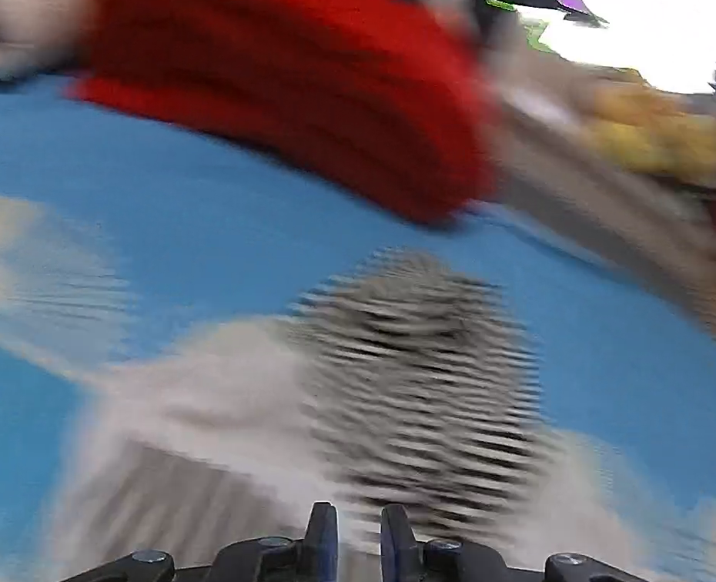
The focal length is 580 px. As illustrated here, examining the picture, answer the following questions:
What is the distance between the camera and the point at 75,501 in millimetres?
289

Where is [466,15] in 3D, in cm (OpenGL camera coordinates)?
(16.9, 44.6, -83.1)

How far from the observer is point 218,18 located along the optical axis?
0.61 meters

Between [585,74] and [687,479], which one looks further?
[585,74]

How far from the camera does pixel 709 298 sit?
1.29 meters

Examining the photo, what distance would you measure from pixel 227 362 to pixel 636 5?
2064 mm

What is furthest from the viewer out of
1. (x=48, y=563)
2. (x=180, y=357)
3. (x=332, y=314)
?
(x=332, y=314)

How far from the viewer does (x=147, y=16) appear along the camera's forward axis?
0.61 meters

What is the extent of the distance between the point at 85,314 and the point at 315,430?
0.657 ft

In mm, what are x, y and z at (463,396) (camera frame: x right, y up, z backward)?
(97, -96, -516)

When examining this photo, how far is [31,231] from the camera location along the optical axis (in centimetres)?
44.7

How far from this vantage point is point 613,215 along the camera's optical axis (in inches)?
50.42

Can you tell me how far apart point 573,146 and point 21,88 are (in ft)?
3.57

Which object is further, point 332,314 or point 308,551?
point 332,314

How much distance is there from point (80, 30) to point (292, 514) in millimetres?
668

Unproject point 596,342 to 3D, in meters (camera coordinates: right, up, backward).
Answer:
(0.338, -0.066, -0.761)

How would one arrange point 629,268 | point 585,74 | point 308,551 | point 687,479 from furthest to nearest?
point 585,74
point 629,268
point 687,479
point 308,551

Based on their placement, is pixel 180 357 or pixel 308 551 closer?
pixel 308 551

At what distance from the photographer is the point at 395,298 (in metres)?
0.54

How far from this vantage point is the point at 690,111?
1.28m

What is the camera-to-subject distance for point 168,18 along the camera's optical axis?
61.1 centimetres

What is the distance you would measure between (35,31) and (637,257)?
1.24 metres

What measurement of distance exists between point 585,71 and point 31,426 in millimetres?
1812
